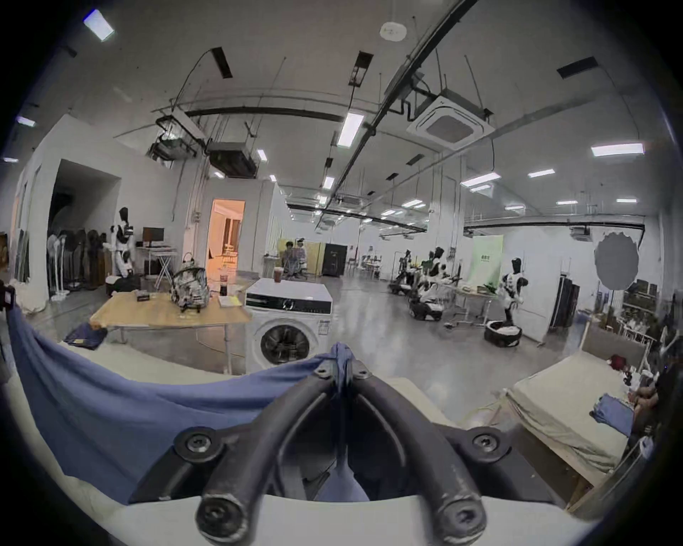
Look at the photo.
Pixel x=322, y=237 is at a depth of 8064mm.
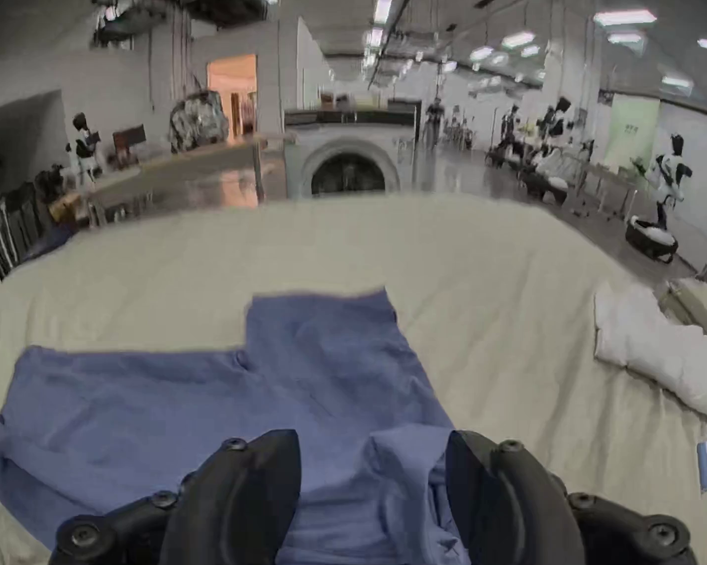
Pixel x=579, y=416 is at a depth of 207mm.
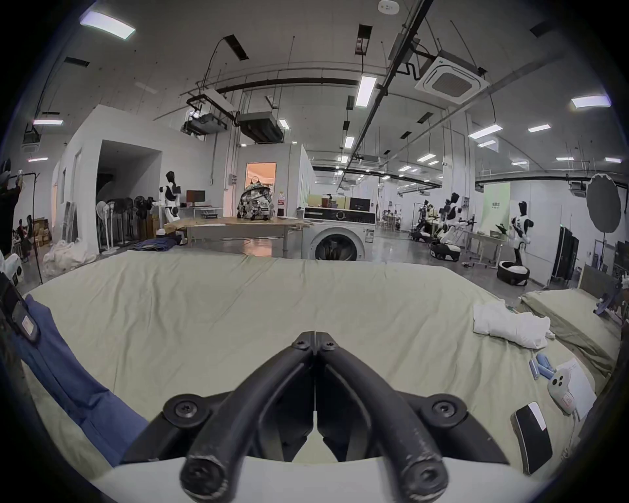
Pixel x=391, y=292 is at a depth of 619mm.
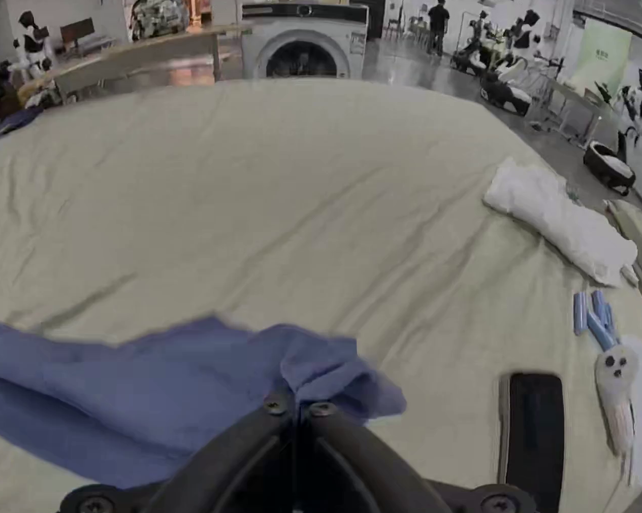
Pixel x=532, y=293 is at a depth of 304mm.
